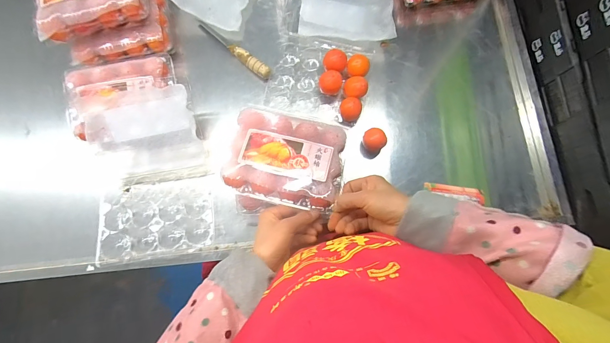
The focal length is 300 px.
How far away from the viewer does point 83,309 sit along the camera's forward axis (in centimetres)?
127.3

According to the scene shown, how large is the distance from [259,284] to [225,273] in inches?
1.79

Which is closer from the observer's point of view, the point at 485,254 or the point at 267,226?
the point at 485,254

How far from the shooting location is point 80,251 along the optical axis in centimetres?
54.5

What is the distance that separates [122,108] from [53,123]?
0.207 m

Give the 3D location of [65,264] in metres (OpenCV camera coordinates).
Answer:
(-0.428, 0.167, 0.532)

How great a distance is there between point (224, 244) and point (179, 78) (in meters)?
0.348

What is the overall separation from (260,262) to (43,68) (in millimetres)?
650

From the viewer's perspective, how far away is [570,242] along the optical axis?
0.975ft

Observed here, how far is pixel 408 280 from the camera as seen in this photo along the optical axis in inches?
8.84

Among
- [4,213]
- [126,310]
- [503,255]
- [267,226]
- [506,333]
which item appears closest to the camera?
[506,333]

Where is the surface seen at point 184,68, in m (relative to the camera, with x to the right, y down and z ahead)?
(-0.250, -0.213, 0.618)

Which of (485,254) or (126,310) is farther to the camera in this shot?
(126,310)

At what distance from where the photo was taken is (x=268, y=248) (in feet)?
1.320

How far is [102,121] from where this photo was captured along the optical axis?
52.3cm

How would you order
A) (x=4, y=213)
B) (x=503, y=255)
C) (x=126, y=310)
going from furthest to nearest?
(x=126, y=310) → (x=4, y=213) → (x=503, y=255)

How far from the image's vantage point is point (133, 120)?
20.78 inches

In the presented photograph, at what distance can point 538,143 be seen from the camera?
566mm

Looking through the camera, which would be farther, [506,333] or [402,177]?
[402,177]

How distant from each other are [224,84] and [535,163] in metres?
0.636

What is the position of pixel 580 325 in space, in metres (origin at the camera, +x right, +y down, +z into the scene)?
(0.153, 0.085, 0.163)

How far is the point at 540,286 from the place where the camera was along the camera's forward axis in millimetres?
292

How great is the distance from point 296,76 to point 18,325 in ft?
5.141
